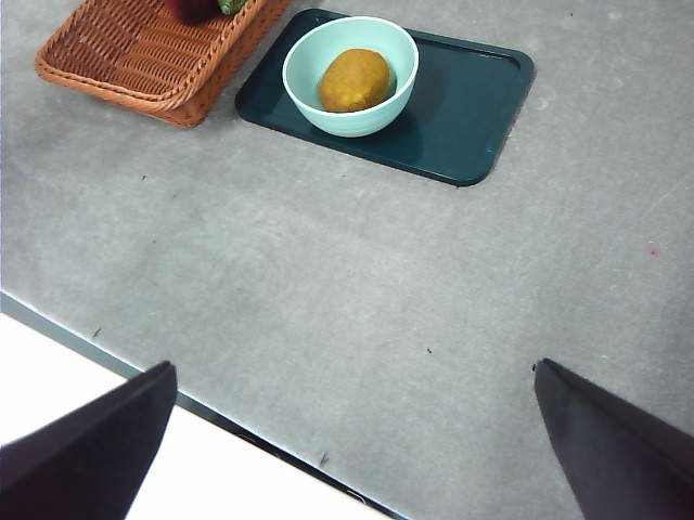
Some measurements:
| range to the mint bowl @ (301, 96) from gripper tips (m) | 0.368 |
| fingertips to the small brown-orange fruit @ (356, 80) along approach axis (m) | 0.357 |
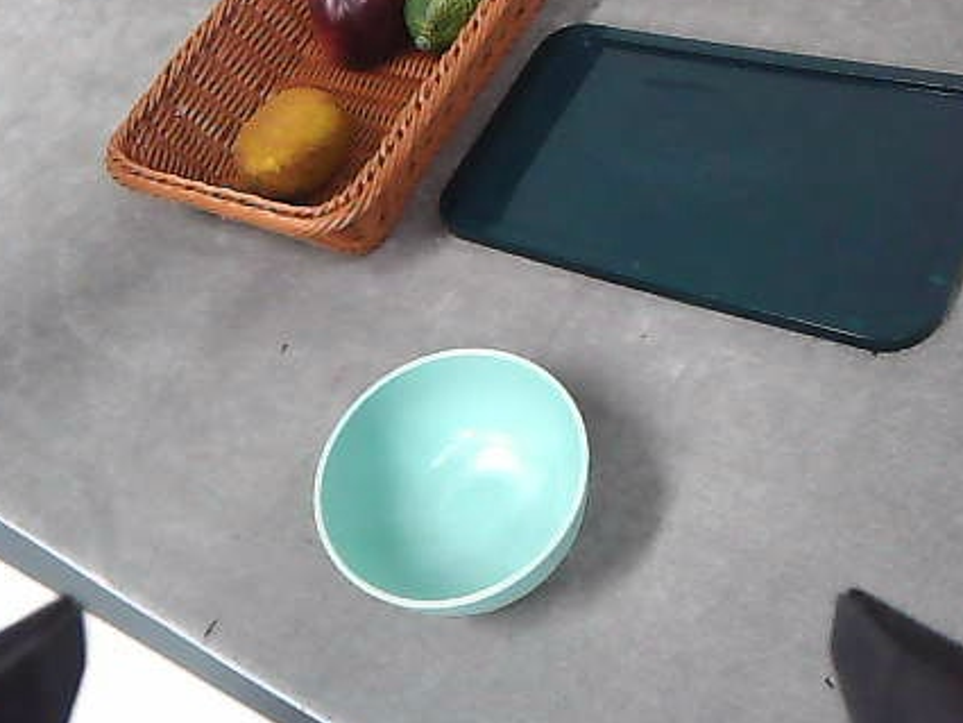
| range to the mint-teal bowl @ (452, 481) from gripper tips (m) | 0.354 |
| fingertips to the plate @ (735, 180) along approach axis (m) | 0.421 |
